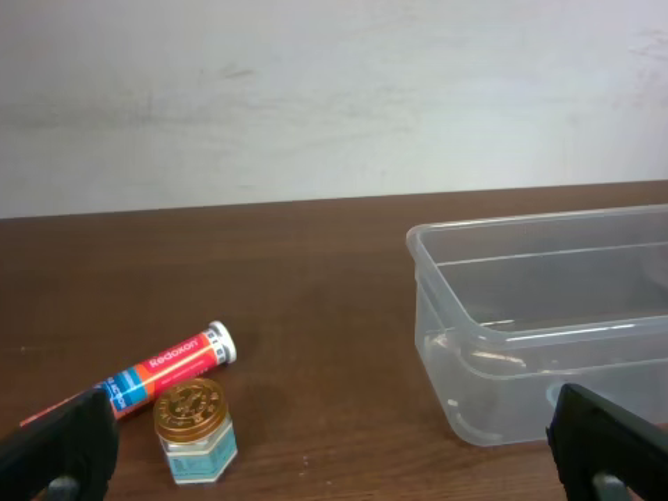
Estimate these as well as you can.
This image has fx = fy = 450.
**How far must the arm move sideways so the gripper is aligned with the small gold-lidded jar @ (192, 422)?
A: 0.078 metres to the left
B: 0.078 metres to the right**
A

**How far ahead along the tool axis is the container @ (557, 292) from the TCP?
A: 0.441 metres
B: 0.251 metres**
B

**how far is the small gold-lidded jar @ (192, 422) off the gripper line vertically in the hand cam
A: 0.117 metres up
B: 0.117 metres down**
B

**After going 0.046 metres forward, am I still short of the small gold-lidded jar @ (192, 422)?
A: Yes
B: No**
A

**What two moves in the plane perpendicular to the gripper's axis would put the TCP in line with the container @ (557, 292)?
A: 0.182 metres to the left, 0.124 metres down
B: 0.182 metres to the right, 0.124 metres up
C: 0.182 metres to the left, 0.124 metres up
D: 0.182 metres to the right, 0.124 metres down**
D

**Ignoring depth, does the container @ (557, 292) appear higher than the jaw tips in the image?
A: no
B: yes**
B

